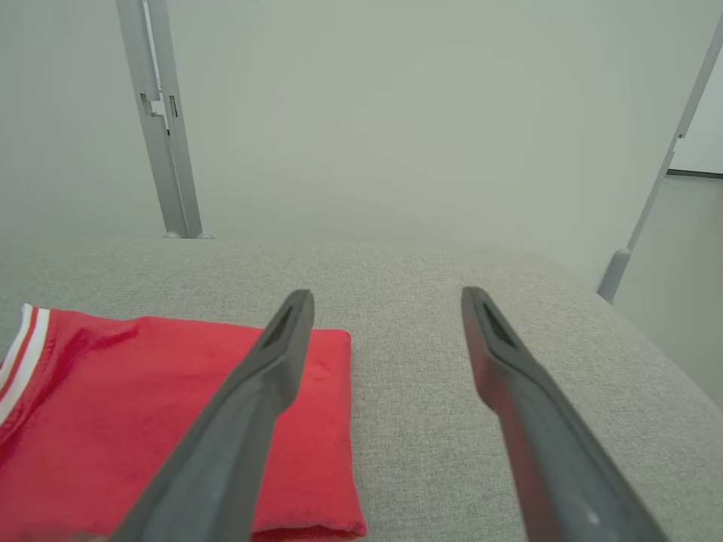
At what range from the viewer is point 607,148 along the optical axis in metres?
0.726

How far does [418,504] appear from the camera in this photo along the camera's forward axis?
0.663 ft

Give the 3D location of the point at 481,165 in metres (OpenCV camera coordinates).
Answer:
(0.239, -0.211, 0.733)

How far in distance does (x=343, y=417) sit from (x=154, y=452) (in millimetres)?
100

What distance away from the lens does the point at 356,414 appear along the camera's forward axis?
0.812 ft

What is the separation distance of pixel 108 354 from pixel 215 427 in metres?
0.221

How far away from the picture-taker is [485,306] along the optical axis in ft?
0.317

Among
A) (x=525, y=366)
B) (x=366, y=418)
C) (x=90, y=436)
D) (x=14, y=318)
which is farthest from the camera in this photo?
(x=14, y=318)

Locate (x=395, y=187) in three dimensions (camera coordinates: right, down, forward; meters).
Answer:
(0.069, -0.169, 0.749)

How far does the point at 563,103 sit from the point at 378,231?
16.88 inches

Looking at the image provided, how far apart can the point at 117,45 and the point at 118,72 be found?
4.2cm

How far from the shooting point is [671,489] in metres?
0.214

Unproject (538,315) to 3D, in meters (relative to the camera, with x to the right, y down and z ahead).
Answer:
(0.175, 0.044, 0.363)

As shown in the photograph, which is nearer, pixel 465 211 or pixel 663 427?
pixel 663 427

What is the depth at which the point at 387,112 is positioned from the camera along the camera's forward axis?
67.9 cm

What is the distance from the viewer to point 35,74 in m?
0.625

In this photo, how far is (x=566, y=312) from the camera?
374 millimetres

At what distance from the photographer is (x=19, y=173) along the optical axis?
0.708 meters

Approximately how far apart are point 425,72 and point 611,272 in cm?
64.1

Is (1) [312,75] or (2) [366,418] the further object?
(1) [312,75]

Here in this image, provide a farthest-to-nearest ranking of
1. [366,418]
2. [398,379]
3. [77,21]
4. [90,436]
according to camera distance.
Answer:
[77,21] → [398,379] → [366,418] → [90,436]

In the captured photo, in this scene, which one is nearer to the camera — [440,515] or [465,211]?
[440,515]

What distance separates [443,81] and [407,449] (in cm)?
63.1
